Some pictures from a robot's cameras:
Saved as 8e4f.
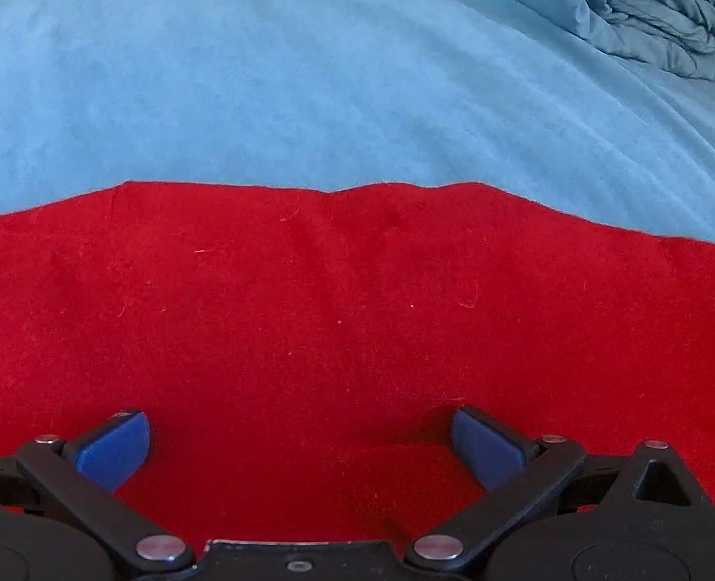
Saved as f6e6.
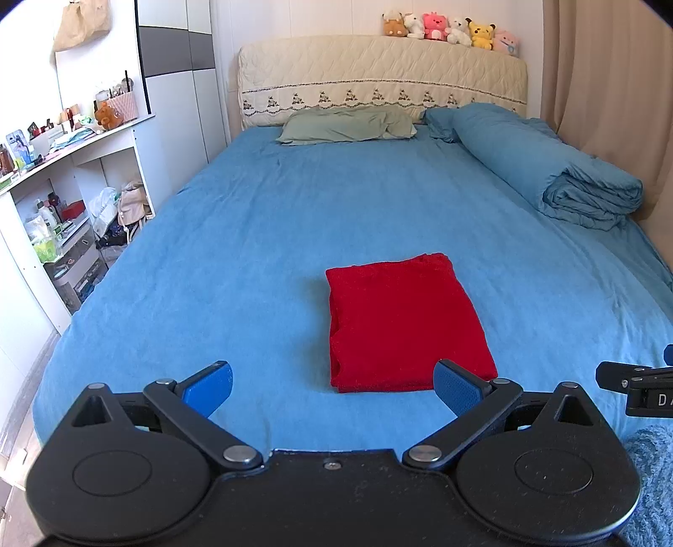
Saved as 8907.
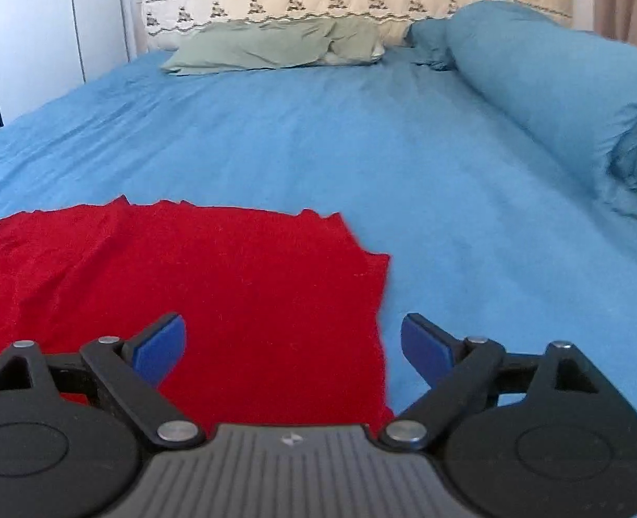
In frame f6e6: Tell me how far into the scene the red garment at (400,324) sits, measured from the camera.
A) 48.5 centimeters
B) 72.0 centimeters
A
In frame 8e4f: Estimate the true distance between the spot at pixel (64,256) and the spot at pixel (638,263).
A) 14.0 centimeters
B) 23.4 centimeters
B
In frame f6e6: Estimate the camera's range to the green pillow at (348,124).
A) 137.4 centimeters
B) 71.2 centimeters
A
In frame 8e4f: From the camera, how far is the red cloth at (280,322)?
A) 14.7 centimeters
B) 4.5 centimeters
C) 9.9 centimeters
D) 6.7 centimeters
A
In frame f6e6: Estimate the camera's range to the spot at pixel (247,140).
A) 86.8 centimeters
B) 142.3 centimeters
B
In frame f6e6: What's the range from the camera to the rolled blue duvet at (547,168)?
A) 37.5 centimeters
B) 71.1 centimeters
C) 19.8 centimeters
B
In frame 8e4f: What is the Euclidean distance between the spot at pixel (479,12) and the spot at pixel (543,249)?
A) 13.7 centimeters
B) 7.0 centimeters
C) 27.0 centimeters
C
